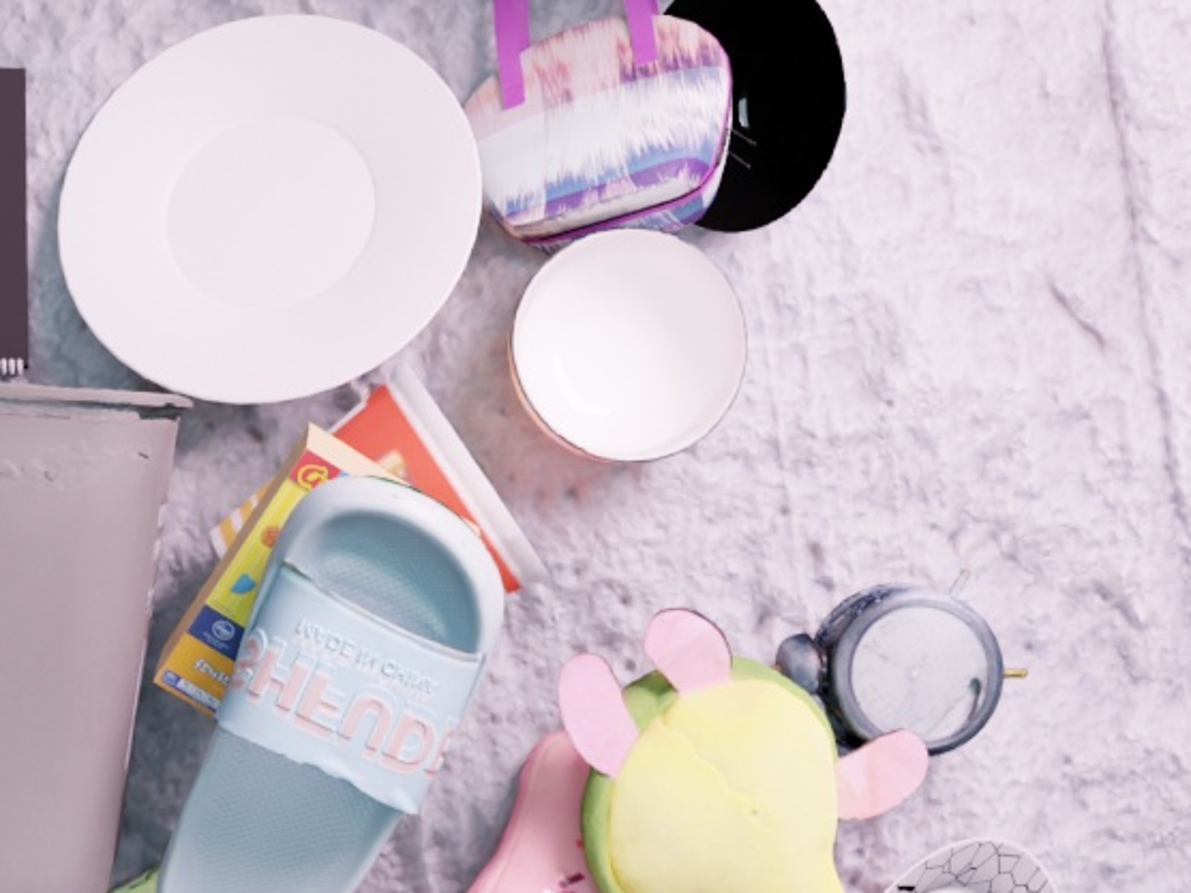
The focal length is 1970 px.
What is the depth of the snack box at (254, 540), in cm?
86.2
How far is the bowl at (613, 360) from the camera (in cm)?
95.9
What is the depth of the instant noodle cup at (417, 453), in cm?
93.2
